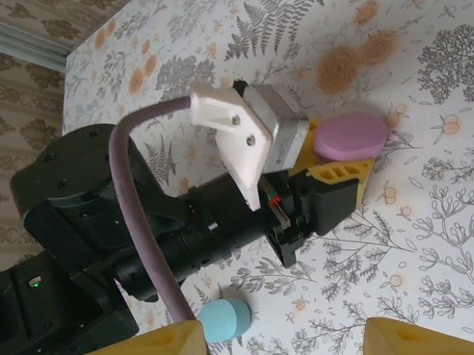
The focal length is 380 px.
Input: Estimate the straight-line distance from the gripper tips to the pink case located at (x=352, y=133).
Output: 22.4 cm
